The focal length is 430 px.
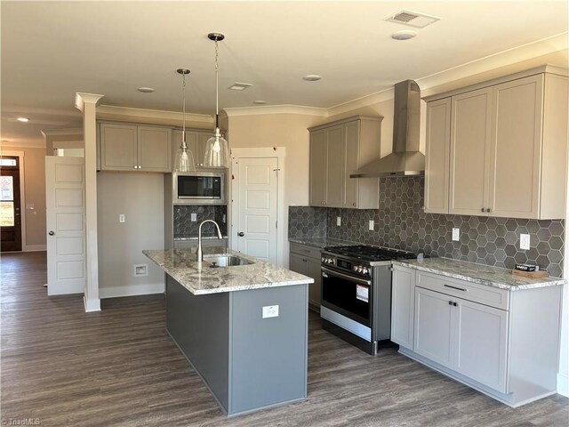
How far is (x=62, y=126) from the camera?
8.19m

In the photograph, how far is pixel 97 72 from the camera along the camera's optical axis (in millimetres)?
4414

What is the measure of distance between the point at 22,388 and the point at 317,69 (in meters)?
3.78

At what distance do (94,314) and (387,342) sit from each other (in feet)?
12.0

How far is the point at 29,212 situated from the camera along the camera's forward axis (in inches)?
446

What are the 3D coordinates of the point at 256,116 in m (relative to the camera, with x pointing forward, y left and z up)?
(6.20, 0.40, 1.38)

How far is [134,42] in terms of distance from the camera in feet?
11.5

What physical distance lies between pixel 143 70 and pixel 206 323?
257 centimetres

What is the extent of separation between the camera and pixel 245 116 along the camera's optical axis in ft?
20.4

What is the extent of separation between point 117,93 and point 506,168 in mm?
4410

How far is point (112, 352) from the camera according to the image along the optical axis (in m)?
4.24

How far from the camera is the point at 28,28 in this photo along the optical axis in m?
3.24

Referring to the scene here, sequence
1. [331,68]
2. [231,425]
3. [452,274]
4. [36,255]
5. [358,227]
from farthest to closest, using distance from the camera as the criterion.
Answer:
[36,255], [358,227], [331,68], [452,274], [231,425]

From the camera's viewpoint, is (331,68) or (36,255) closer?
(331,68)

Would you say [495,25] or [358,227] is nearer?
[495,25]

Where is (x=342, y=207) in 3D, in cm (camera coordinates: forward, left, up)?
(553, -74, 7)

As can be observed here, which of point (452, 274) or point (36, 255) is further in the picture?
point (36, 255)

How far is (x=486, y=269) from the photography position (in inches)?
146

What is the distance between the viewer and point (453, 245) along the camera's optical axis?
426 centimetres

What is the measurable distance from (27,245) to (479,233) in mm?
11331

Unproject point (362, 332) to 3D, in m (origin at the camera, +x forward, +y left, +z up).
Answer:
(4.32, -0.77, -1.18)

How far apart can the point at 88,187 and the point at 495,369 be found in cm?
494

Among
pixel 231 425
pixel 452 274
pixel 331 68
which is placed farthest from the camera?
pixel 331 68
